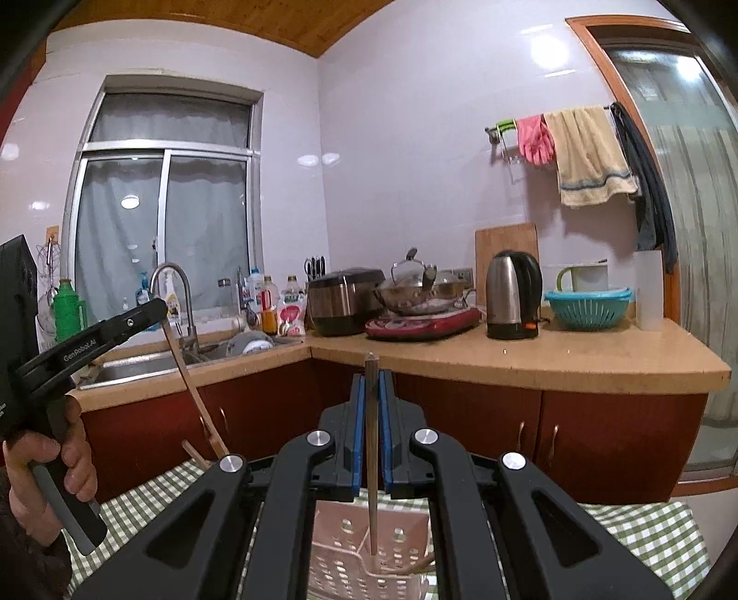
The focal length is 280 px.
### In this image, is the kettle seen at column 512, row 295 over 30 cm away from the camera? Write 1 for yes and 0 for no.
1

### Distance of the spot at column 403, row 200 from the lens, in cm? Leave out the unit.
127.7

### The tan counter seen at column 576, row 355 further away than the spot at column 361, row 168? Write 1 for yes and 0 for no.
0

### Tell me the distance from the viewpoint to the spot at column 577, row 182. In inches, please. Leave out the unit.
26.8

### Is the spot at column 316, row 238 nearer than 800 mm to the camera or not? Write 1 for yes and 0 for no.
0

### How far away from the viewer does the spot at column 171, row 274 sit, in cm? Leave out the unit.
108.7

